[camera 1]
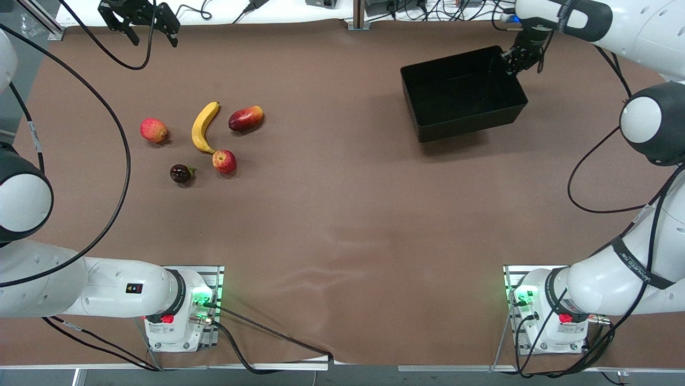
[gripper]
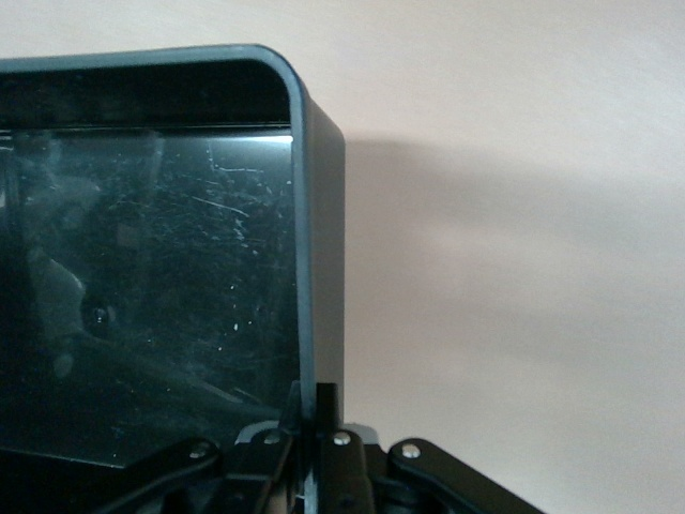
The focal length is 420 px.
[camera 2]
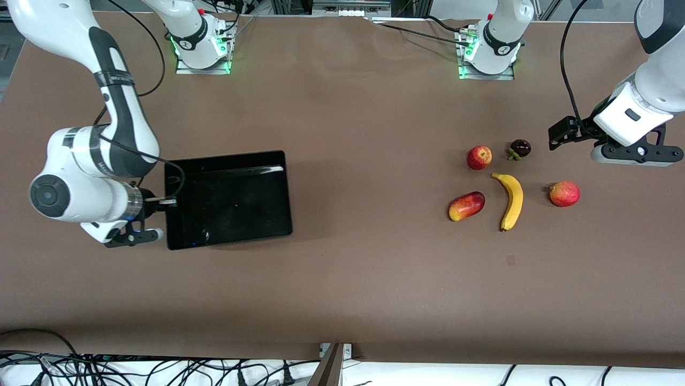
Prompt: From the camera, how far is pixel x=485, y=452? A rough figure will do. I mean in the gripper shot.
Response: About 13 inches

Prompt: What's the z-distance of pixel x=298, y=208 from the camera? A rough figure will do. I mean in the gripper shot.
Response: About 4 inches

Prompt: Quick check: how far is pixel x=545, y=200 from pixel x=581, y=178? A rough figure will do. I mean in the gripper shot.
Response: About 1 inch

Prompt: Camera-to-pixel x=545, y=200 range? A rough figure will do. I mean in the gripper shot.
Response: About 10 inches

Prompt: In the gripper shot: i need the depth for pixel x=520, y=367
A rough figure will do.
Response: About 12 inches

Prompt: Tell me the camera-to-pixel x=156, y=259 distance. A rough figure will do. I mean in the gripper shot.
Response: About 8 inches

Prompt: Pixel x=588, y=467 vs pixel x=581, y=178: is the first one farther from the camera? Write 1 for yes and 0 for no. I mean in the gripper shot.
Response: 1

